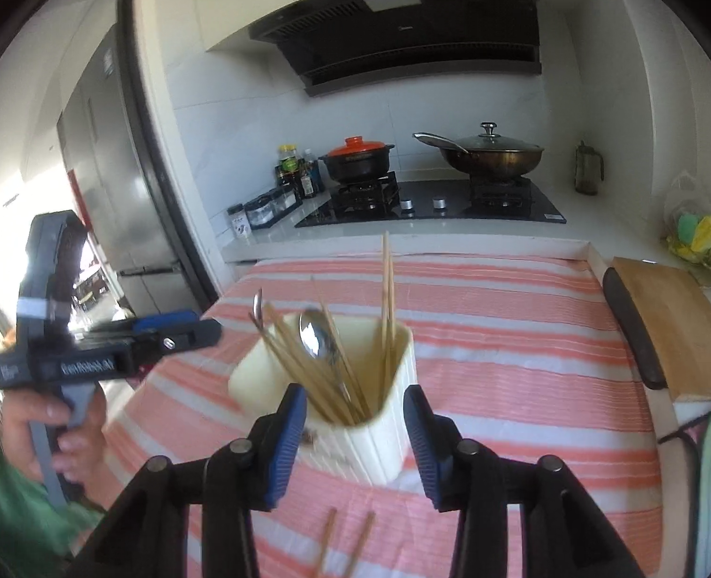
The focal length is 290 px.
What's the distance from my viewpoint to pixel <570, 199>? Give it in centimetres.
70.3 cm

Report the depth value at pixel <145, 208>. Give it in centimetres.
81.0 cm

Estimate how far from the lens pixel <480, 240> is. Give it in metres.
0.581 m

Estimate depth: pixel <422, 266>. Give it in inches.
23.8 in

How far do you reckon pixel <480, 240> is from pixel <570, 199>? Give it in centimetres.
46.9 cm

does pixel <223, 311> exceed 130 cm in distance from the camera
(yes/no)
no

